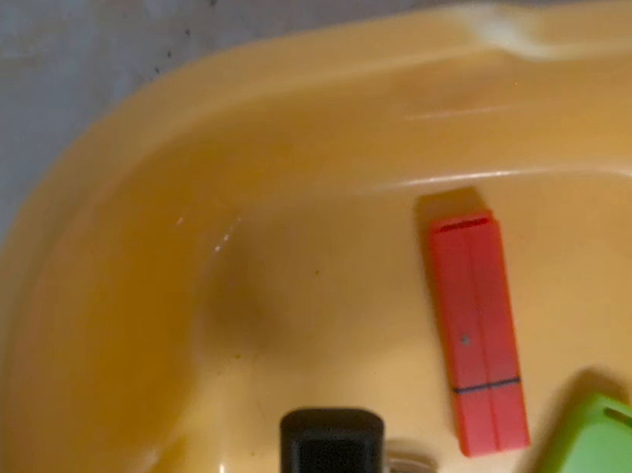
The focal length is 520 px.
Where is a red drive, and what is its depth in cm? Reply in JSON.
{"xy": [469, 271], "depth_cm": 12.4}
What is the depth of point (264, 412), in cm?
13.7
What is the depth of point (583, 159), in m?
0.126
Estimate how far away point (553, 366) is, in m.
0.135
